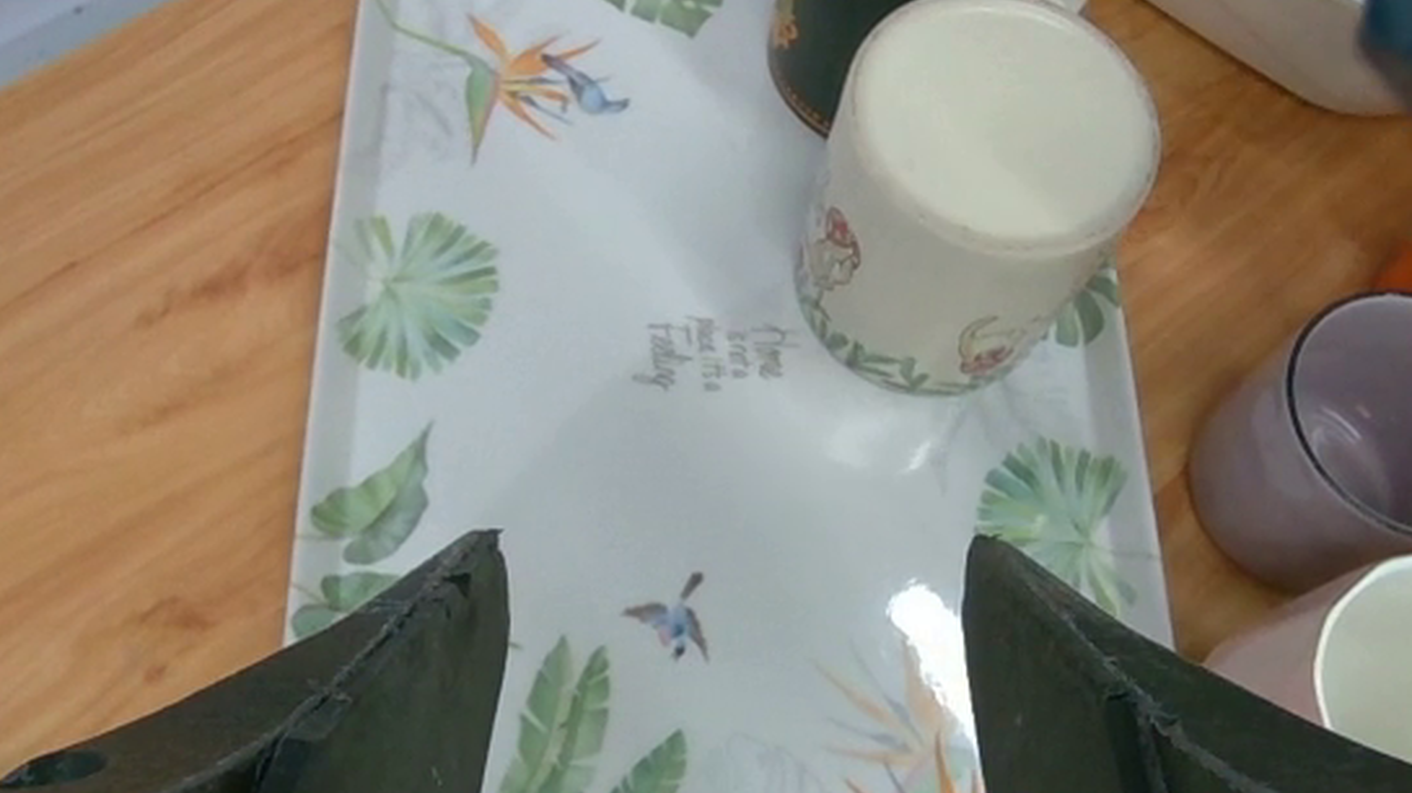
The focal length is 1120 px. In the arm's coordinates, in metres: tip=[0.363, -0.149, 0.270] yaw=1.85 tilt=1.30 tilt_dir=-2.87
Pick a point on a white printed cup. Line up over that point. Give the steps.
White printed cup: pixel (993, 138)
Where the gripper would land: (706, 772)
Error right in the image: about 0.084 m
Error up in the image: about 0.178 m
Image right, in the arm's axes = (cos(yaw), sin(yaw)) = (cos(1.85), sin(1.85)) = (-0.276, 0.961)
Image up, in the arm's axes = (-sin(yaw), cos(yaw)) = (-0.961, -0.276)
Move = error right * image right + error up * image up = 0.084 * (-0.276, 0.961) + 0.178 * (-0.961, -0.276) = (-0.194, 0.032) m
New position = tip + move = (0.363, -0.149) + (-0.194, 0.032) = (0.169, -0.117) m
Length of the move = sqrt((-0.194)^2 + 0.032^2) = 0.197 m
Lined up before moving (within 0.02 m)? 0.197 >= 0.02, so no
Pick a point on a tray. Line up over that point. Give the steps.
Tray: pixel (581, 392)
Where the gripper would land: (706, 772)
Error right in the image: about -0.050 m
Error up in the image: about 0.137 m
Image right, in the arm's axes = (cos(yaw), sin(yaw)) = (cos(1.85), sin(1.85)) = (-0.276, 0.961)
Image up, in the arm's axes = (-sin(yaw), cos(yaw)) = (-0.961, -0.276)
Move = error right * image right + error up * image up = -0.050 * (-0.276, 0.961) + 0.137 * (-0.961, -0.276) = (-0.118, -0.086) m
New position = tip + move = (0.363, -0.149) + (-0.118, -0.086) = (0.245, -0.235) m
Length of the move = sqrt((-0.118)^2 + (-0.086)^2) = 0.146 m
Lined up before moving (within 0.02 m)? 0.146 >= 0.02, so no
